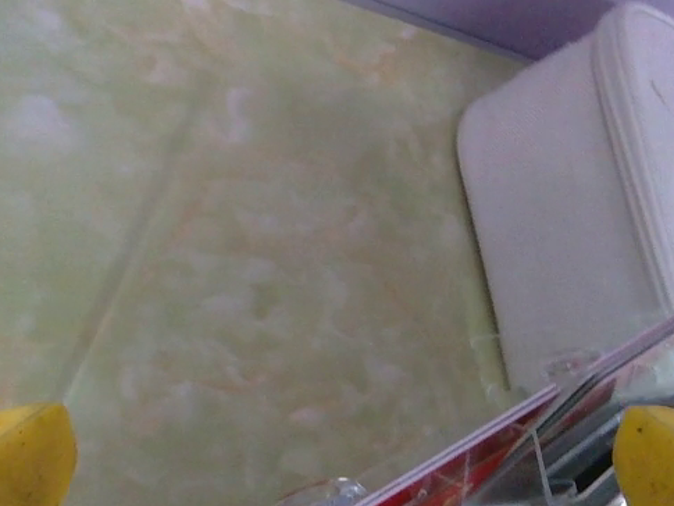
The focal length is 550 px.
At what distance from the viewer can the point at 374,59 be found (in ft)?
0.87

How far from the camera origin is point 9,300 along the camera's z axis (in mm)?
154

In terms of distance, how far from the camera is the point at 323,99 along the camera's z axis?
0.788ft

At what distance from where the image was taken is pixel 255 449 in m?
0.19

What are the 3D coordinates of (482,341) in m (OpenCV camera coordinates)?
(0.071, 0.042, 0.267)

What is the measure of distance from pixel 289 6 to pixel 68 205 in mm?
136

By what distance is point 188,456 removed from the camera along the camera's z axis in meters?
0.17

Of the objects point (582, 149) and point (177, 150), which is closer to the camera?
point (177, 150)

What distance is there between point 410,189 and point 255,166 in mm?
83

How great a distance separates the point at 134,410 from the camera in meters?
0.17

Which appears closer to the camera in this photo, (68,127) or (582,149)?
(68,127)

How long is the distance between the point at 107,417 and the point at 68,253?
0.05m

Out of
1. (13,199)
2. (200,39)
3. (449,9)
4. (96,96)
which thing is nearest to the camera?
(13,199)

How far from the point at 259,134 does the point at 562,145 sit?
0.433 ft

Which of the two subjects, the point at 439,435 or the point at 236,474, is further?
the point at 439,435

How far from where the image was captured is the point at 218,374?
0.608ft

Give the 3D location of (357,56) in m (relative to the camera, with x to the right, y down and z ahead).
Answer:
(0.010, -0.095, 0.260)

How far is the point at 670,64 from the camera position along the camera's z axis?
0.24m

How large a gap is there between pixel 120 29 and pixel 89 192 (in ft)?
0.21

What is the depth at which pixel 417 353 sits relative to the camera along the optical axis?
9.45 inches

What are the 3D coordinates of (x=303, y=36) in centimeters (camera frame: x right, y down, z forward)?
(-1.5, -9.8, 24.2)

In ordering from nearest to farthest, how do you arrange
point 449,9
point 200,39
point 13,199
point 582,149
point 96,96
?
point 13,199, point 96,96, point 200,39, point 582,149, point 449,9

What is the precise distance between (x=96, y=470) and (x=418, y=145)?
196mm
